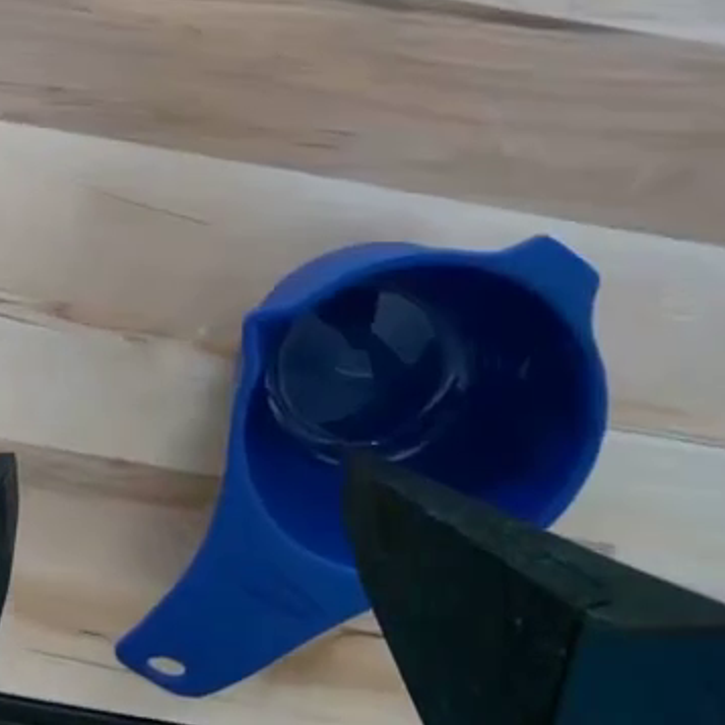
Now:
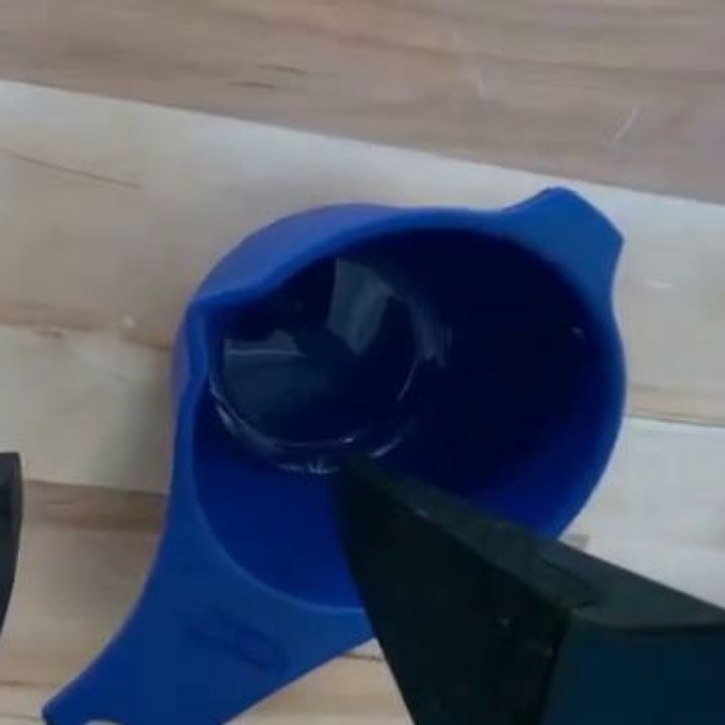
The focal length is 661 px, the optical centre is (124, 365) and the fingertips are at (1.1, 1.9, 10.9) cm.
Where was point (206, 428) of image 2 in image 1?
[259, 424]
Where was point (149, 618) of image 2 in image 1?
[202, 577]
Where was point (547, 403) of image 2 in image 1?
[546, 413]
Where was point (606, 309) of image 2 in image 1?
[587, 337]
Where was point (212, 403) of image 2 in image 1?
[265, 402]
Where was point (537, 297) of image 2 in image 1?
[534, 323]
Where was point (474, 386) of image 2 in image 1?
[492, 398]
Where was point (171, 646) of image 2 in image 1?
[223, 600]
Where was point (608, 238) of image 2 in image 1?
[586, 278]
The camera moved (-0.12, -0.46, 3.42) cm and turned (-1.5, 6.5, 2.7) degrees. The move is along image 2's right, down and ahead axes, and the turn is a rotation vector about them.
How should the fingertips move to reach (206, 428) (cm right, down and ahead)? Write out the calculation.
Match in image 1: (259, 424)
Lens distortion: small
Without the rotation = (259, 424) rotated by (1.5, -6.5, -2.7) degrees = (184, 401)
Disparity in y = 401 - 428 = -27 px
Pixels from centre = 401 - 365 = 36 px
Depth = (focal length × move down - pixels from centre × move ahead) / disparity = (661 × (-0.46) - 36 × 3.42) / (-27) = (-304.06 - 123.12) / (-27) = -427.18 / (-27) = 15.8 cm
Right of the camera = (x - centre x) × depth / focal length = (206 - 124) × 15.8 / 661 = 2.0 cm
Down from the camera = (y - centre y) × depth / focal length = (428 - 365) × 15.8 / 661 = 1.5 cm
From the fingertips = (right, down, depth) - fingertips = (2.0, 1.5, 15.8) - (1.1, 1.9, 10.9) = (0.9, -0.4, 4.9) cm
Is that point where the fingertips would close? no
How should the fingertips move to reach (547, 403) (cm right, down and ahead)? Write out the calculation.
Match in image 1: (546, 413)
Lens distortion: small
Without the rotation = (546, 413) rotated by (1.5, -6.5, -2.7) degrees = (448, 376)
Disparity in x = 448 - 547 = -99 px
Pixels from centre = 448 - 124 = 324 px
Depth = (focal length × move right - pixels from centre × move ahead) / disparity = (661 × (-0.12) - 324 × 3.42) / (-99) = (-79.32 - 1108.08) / (-99) = -1187.4 / (-99) = 12.0 cm
Right of the camera = (x - centre x) × depth / focal length = (547 - 124) × 12.0 / 661 = 7.7 cm
Down from the camera = (y - centre y) × depth / focal length = (403 - 365) × 12.0 / 661 = 0.7 cm
From the fingertips = (right, down, depth) - fingertips = (7.7, 0.7, 12.0) - (1.1, 1.9, 10.9) = (6.6, -1.2, 1.1) cm
Is that point where the fingertips would close? no
